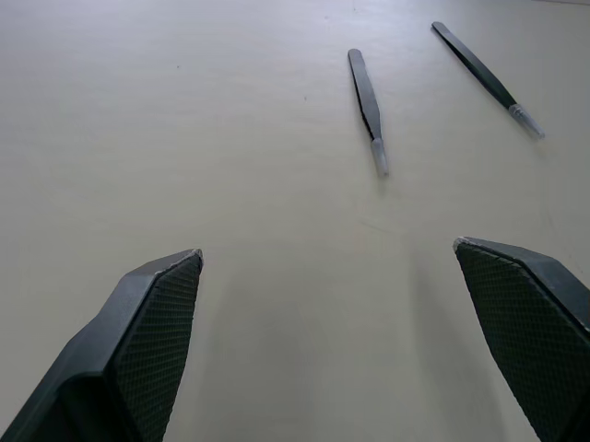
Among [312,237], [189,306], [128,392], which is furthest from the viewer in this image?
[312,237]

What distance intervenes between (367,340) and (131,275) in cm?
6.8

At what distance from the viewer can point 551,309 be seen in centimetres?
6.3

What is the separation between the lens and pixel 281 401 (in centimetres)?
9.3

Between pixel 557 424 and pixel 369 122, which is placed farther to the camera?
pixel 369 122

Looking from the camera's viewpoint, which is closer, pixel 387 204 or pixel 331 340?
pixel 331 340

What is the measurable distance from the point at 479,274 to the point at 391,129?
92 millimetres

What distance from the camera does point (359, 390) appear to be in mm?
99

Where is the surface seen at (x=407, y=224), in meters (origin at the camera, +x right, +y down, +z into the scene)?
(0.041, 0.001, 0.132)

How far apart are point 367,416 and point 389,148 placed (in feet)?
0.34

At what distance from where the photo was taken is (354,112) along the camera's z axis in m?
0.17

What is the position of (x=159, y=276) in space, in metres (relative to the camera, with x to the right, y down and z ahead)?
(-0.027, 0.011, 0.073)

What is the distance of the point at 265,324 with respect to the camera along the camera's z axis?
0.10 meters

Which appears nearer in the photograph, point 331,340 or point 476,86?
point 331,340

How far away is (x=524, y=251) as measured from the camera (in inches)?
3.13

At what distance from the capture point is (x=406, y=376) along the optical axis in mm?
101

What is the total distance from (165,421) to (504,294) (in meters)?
0.07

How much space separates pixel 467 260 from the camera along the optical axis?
0.10m

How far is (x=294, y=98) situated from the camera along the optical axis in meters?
0.17

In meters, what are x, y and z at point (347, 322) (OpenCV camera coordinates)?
(0.016, 0.031, 0.109)

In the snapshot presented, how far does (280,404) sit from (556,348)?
62 mm

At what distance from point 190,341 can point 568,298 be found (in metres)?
0.08

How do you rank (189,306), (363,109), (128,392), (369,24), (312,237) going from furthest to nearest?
(369,24) → (363,109) → (312,237) → (189,306) → (128,392)
